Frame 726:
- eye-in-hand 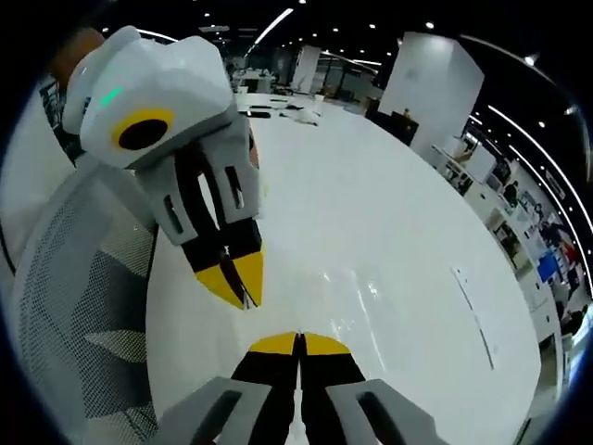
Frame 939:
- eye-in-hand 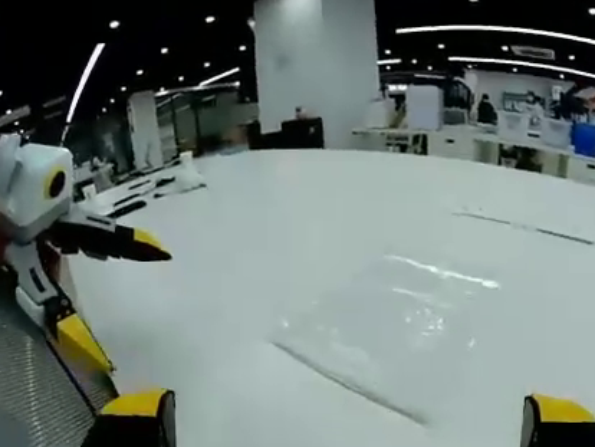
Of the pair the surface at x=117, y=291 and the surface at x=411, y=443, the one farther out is the surface at x=117, y=291.
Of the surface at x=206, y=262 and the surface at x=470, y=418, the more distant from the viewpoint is the surface at x=206, y=262.
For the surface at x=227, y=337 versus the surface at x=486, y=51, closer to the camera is the surface at x=227, y=337.
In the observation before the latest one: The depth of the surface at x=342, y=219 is 36.7 centimetres.
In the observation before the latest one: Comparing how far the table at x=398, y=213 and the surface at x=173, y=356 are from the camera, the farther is the table at x=398, y=213.
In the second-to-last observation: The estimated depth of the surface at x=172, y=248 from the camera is 24.4 centimetres.
